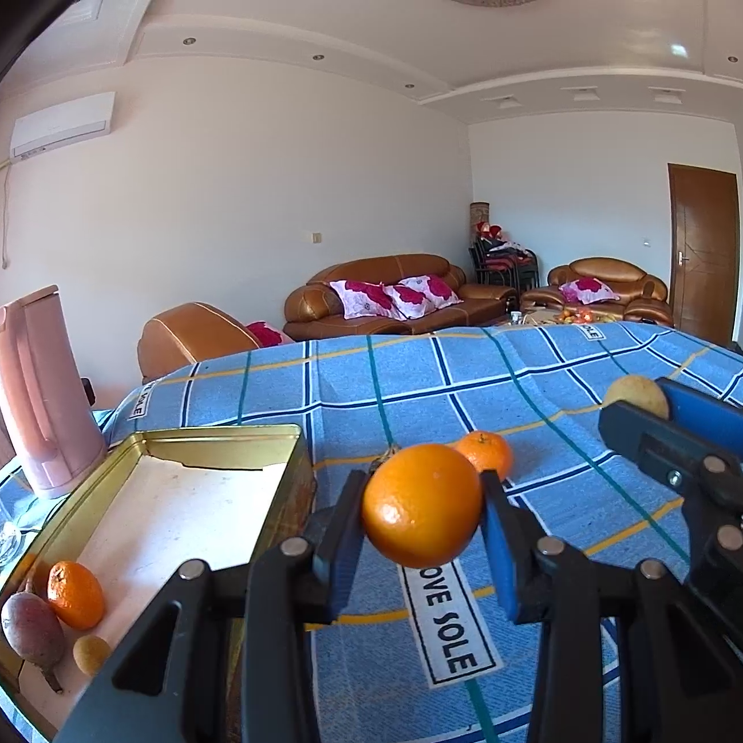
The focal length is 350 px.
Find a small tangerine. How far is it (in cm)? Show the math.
Position in the image: (483, 451)
Endpoints: (466, 434), (511, 472)
Span in pixels = sqrt((511 - 466)**2 + (472 - 434)**2) = 59 px
Physical span ~ 4.5 cm
Distance = focal length * physical span / span in pixels = 350 * 4.5 / 59 = 26.7 cm
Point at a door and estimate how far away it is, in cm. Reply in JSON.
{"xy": [703, 252], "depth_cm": 276.1}
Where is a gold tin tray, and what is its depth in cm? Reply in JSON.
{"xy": [215, 434], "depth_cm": 26.5}
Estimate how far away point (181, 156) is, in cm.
155.8
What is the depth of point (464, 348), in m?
0.41
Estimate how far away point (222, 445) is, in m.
0.27
